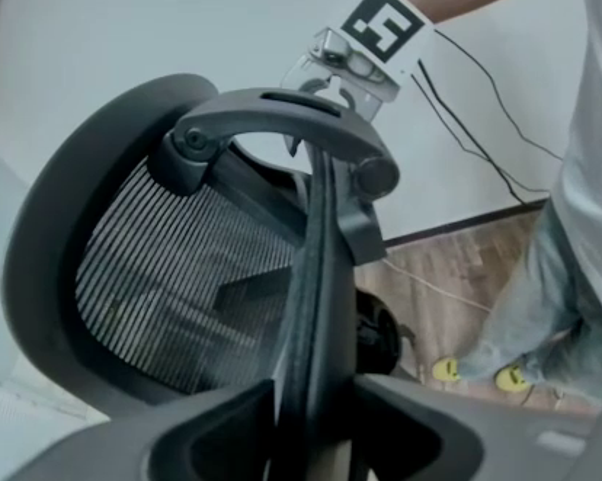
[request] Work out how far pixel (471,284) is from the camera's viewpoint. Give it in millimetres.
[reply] 1110 mm
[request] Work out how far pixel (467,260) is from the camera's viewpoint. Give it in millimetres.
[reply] 1202 mm
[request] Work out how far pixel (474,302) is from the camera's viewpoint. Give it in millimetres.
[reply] 1042 mm
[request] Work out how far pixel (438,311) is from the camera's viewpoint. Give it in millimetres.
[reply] 1133 mm
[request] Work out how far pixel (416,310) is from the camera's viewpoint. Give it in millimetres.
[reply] 1207 mm
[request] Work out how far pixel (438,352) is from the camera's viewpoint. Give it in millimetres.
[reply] 1002 mm
